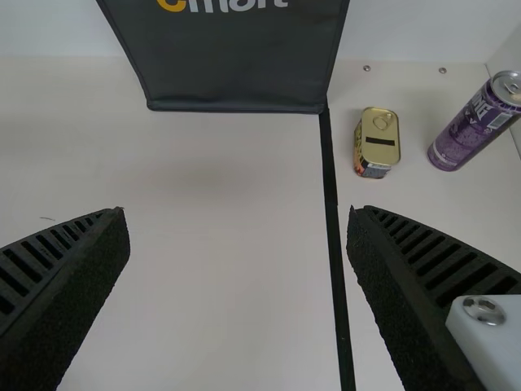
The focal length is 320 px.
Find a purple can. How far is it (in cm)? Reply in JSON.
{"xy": [492, 110], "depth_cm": 37.4}
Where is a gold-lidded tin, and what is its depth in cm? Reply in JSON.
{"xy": [377, 133], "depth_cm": 46.7}
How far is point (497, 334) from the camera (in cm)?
5.7
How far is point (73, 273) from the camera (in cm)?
7.9
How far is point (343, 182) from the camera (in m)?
0.48
